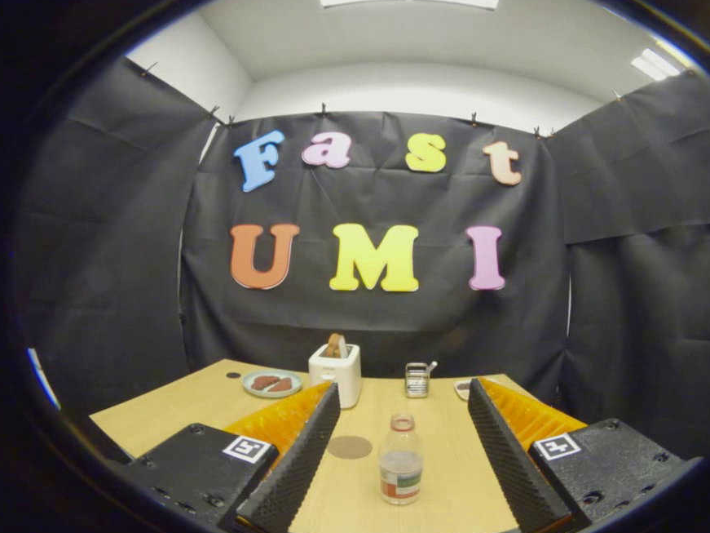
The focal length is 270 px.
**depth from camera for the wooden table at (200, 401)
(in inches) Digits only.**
23.2

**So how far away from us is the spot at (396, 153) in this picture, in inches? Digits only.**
45.8

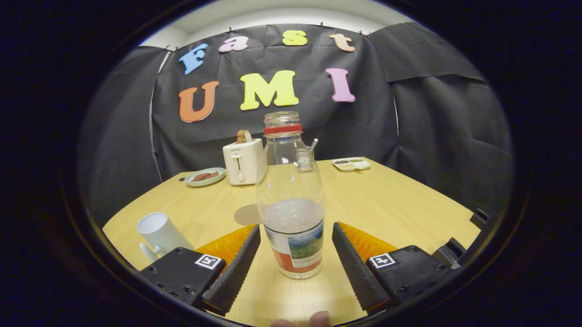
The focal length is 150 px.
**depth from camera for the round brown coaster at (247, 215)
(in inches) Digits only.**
12.2

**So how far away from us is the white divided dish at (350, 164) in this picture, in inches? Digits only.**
23.0

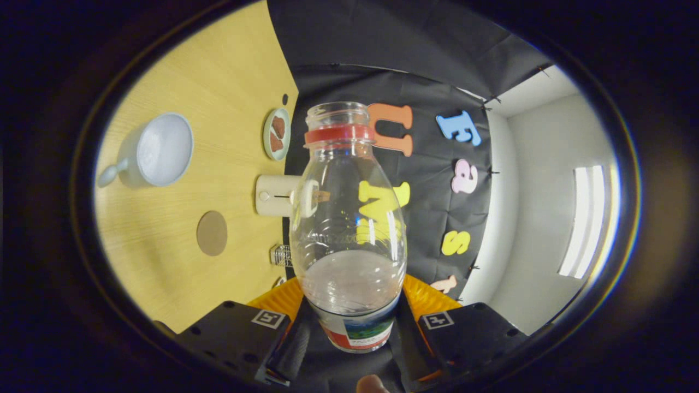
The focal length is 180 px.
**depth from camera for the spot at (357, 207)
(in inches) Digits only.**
3.2

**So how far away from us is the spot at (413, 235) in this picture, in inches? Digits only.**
38.3

